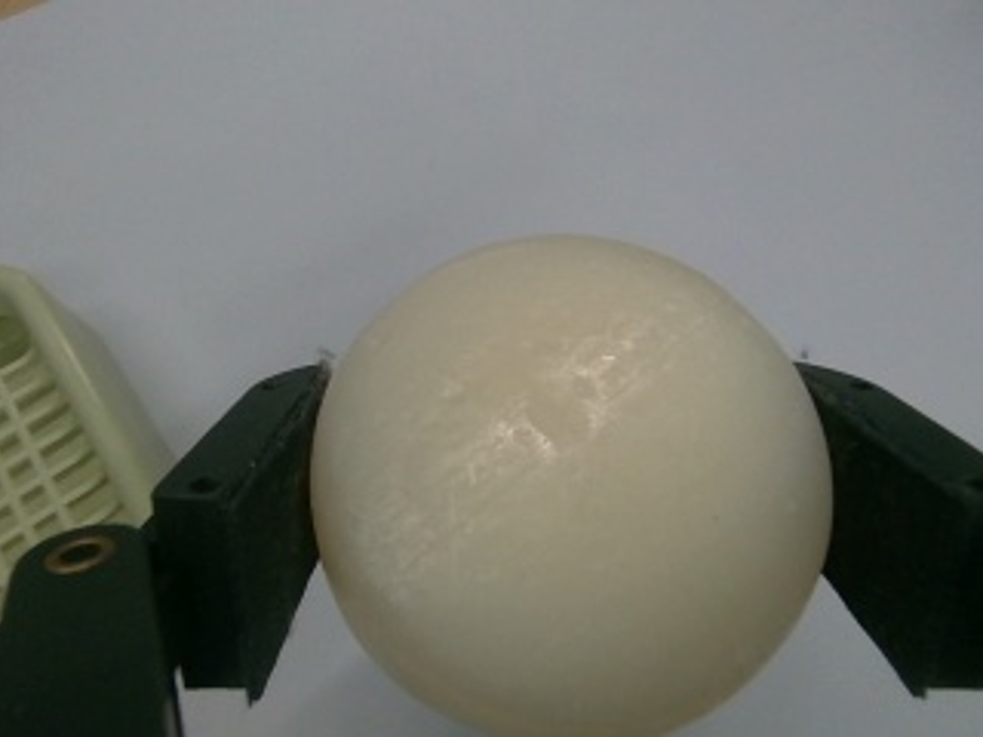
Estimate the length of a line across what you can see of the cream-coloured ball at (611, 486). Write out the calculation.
True size ≈ 6.1 cm
Edges: (314, 486), (827, 486)
Size in the image = 827 - 314 = 513 px
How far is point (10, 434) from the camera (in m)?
0.182
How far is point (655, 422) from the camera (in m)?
0.073
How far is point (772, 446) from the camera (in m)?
0.076
